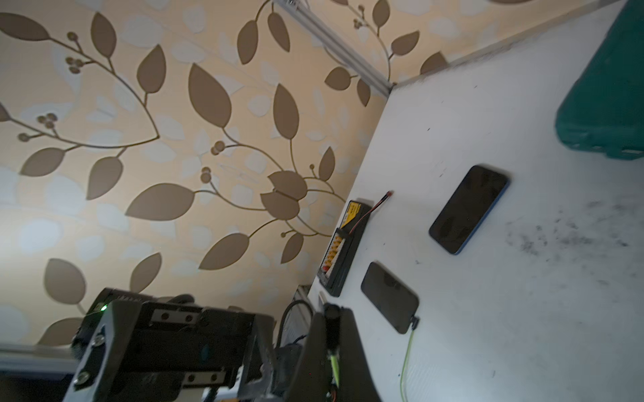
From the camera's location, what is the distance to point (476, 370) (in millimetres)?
304

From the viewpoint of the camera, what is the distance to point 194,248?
0.642 meters

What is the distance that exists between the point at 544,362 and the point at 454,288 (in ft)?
0.401

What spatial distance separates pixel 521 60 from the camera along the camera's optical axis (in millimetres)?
405

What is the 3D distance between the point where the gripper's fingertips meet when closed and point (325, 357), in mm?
24

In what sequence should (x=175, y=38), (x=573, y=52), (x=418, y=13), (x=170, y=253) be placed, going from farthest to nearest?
(x=170, y=253), (x=175, y=38), (x=418, y=13), (x=573, y=52)

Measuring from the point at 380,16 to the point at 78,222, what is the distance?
0.853 metres

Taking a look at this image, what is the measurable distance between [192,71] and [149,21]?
119 millimetres

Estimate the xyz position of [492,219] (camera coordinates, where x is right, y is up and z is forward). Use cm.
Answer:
(25.8, -3.3, 35.2)

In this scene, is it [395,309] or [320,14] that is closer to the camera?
[395,309]

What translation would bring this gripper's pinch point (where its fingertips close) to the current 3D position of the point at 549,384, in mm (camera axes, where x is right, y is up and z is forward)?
(242, -142, 151)

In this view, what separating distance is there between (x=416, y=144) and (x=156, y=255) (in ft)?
2.405

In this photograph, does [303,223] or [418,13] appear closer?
[418,13]

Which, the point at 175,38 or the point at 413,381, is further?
the point at 175,38

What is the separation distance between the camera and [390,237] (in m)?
0.522

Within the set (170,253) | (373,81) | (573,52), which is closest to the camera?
(573,52)

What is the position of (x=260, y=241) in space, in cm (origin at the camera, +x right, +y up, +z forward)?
(-21.2, -13.1, 71.6)

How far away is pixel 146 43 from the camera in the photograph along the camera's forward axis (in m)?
0.524

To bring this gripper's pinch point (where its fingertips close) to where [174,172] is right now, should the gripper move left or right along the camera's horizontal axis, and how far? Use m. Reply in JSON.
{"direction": "left", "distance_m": 0.402}

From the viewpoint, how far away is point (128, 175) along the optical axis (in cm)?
55.2

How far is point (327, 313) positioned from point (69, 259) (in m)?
0.765

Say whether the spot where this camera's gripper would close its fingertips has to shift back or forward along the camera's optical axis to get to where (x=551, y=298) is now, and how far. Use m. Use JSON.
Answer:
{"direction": "forward", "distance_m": 0.173}

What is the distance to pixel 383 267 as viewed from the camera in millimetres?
506

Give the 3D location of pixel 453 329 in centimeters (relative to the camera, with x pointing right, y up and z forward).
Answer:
(19.3, -18.9, 34.5)

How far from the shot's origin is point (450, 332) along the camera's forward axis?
13.64 inches

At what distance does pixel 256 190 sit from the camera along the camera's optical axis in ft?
2.246

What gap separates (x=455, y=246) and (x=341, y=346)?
1.226 ft
